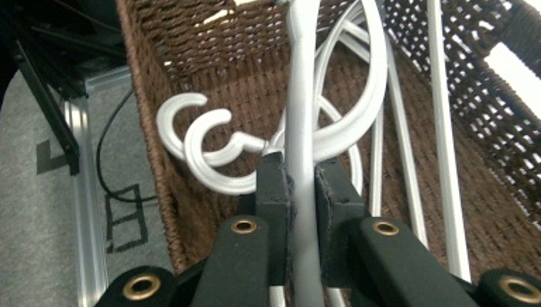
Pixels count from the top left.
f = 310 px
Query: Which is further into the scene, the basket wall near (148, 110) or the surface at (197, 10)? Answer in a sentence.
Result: Of the basket wall near (148, 110) and the surface at (197, 10), the one sitting further away is the surface at (197, 10).
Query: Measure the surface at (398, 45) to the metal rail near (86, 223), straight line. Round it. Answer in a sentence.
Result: The distance separating the surface at (398, 45) and the metal rail near (86, 223) is roughly 103 cm.
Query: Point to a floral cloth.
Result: No floral cloth in view, so I can't say.
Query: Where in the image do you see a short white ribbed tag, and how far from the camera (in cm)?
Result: There isn't a short white ribbed tag in this view.
